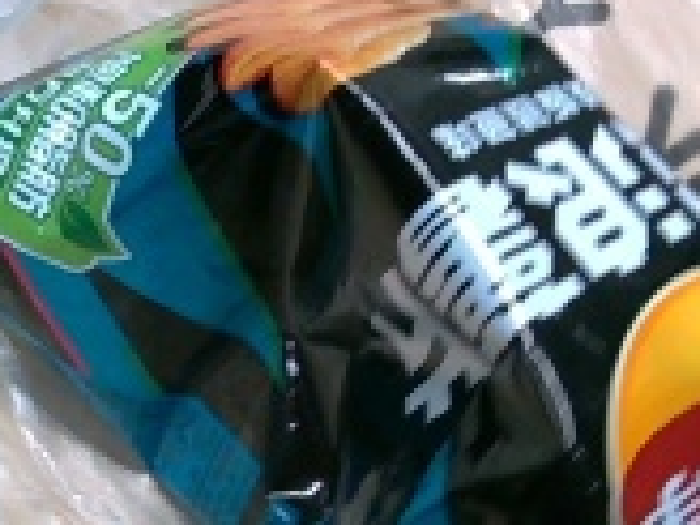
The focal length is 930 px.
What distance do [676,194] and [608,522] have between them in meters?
0.052

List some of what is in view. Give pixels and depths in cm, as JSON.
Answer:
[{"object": "snack packet", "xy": [399, 369], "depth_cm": 14.4}]

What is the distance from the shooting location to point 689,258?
136 mm

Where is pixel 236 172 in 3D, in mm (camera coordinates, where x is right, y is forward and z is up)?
(-19, 155, 15)

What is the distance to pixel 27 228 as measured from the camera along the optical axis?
0.168m

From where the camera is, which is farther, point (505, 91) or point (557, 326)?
point (505, 91)

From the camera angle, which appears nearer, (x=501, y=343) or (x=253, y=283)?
(x=501, y=343)

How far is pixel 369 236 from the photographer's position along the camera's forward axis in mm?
142

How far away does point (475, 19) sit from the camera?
0.168m

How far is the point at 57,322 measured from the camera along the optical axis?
0.583ft

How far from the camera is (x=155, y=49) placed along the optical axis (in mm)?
167

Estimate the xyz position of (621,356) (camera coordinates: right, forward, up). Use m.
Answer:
(0.036, 0.125, -0.013)

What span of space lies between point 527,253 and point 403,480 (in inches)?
1.47

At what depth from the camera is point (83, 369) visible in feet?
0.607

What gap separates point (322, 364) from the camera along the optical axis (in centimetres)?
16.9

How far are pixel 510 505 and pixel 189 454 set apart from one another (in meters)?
0.091

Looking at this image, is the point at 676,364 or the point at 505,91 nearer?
the point at 676,364
